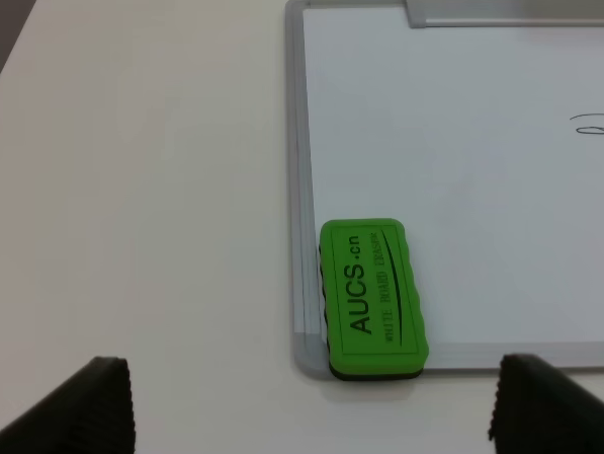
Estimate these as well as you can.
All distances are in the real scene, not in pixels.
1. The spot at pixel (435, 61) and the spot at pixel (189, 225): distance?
Somewhere around 25.4 cm.
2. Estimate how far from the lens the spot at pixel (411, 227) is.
It's 39.2 cm away.
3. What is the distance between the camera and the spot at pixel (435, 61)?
Its depth is about 50.5 cm.
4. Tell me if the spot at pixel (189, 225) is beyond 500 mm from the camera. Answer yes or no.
No.
